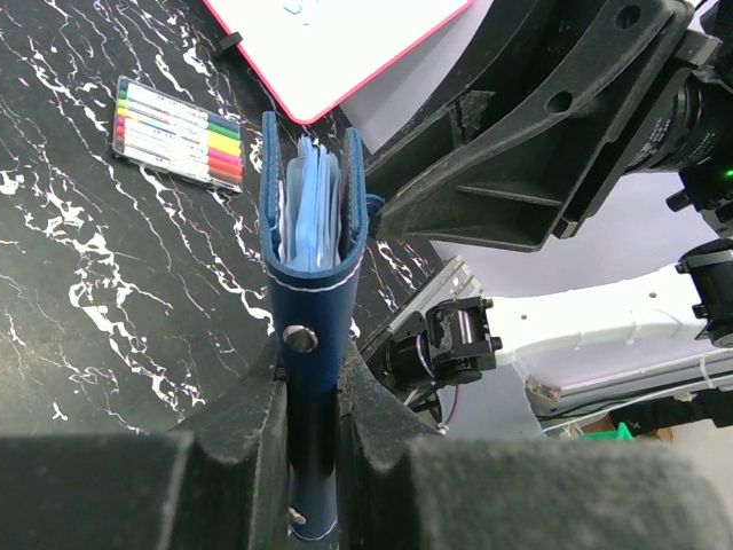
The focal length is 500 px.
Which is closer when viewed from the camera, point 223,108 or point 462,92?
point 462,92

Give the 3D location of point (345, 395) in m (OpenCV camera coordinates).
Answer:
(-0.004, 0.023, 0.095)

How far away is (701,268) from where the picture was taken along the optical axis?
501 mm

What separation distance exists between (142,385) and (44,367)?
0.078 metres

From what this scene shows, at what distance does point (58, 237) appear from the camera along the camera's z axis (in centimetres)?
40.1

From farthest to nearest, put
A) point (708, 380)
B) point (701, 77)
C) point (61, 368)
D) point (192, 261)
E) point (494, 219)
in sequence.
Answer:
point (708, 380) > point (192, 261) > point (61, 368) > point (701, 77) > point (494, 219)

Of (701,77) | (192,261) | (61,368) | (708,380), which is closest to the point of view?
(701,77)

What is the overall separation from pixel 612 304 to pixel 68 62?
602mm

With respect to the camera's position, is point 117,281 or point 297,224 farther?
point 117,281

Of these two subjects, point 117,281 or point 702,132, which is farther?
point 117,281

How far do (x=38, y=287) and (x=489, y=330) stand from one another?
0.428m

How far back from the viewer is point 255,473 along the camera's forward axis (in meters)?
0.043

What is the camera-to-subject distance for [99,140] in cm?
46.7

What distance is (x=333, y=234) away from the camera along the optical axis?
99 mm

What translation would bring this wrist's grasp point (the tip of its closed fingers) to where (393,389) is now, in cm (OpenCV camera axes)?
(4.8, 12.0, 46.2)

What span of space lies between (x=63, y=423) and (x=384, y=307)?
0.418m

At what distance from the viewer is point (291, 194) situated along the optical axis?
106 mm

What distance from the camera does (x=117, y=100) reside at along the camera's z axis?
1.601ft

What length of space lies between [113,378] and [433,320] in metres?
0.333

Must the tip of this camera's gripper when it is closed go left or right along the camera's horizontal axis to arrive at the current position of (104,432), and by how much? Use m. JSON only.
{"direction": "left", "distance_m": 0.186}

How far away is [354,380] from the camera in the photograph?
0.101 m

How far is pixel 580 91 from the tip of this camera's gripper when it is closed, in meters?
0.126

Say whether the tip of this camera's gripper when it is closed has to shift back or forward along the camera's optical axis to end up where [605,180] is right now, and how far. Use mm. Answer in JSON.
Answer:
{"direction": "forward", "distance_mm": 63}

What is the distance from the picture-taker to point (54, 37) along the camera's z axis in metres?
0.476

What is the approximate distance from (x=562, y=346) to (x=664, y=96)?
1.263 feet

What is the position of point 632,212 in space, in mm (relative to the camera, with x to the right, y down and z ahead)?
(358, -84, 702)

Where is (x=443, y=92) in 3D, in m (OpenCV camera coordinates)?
(0.031, -0.075, 0.208)
